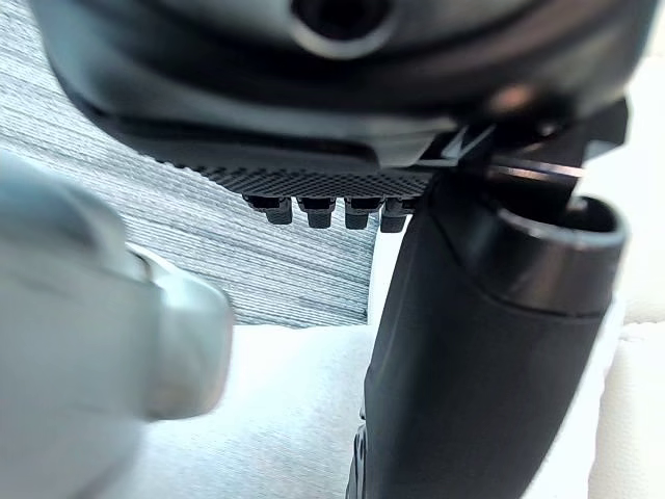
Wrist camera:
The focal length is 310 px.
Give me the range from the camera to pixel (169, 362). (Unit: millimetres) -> 109 millimetres
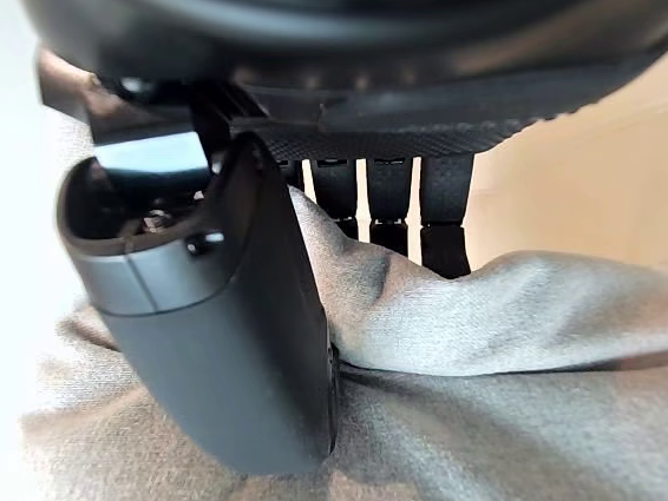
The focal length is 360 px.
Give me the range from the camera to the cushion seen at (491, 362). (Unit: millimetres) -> 92 millimetres
